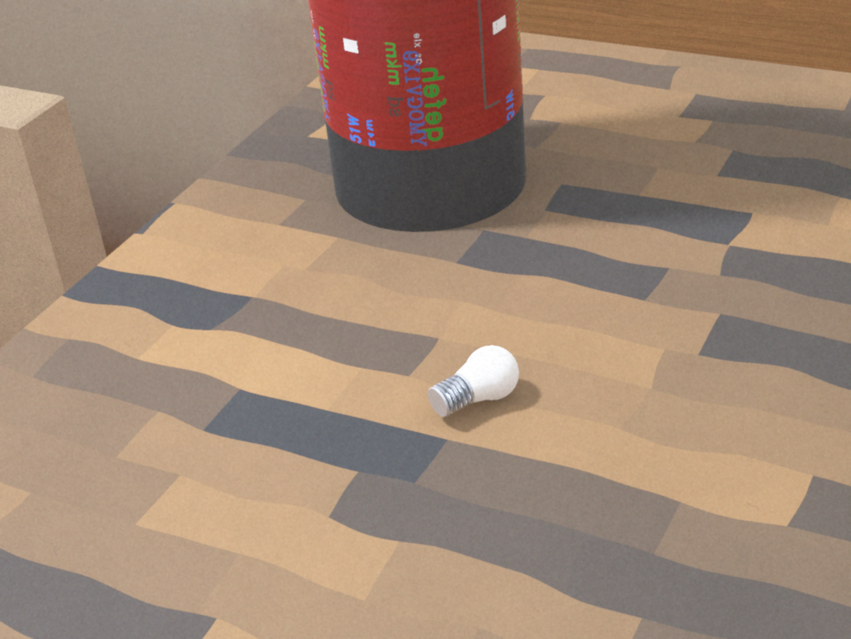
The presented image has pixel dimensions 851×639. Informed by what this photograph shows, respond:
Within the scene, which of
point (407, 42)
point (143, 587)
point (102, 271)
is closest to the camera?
point (143, 587)

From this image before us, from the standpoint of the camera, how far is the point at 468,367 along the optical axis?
0.48 meters

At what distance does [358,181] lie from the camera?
582 mm

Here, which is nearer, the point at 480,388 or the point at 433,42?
the point at 480,388

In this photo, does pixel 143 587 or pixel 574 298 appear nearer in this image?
pixel 143 587

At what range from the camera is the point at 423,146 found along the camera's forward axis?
1.836 ft

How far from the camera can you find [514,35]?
0.56 meters

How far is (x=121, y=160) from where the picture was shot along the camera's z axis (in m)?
2.04

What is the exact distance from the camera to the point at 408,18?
527 mm

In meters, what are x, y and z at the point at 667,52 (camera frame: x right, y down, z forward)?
(0.127, -0.140, 0.708)

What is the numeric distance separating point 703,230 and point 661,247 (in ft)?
0.07

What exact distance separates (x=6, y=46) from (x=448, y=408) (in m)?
1.73

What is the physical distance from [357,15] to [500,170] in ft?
0.31

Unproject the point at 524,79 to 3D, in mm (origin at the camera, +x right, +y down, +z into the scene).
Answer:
(51, -124, 696)

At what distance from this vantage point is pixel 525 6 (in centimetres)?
301.0

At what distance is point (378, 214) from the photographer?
0.59m
